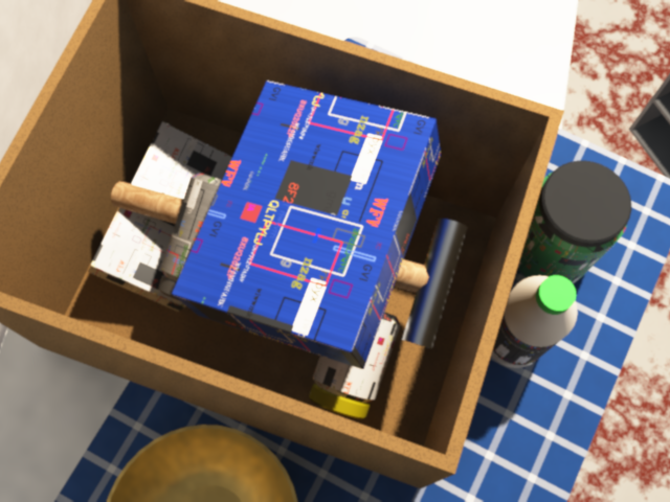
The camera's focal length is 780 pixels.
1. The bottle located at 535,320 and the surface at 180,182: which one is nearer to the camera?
The bottle located at 535,320.
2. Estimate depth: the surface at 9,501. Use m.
0.731 meters.
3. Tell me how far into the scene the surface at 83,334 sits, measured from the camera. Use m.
0.560 meters.
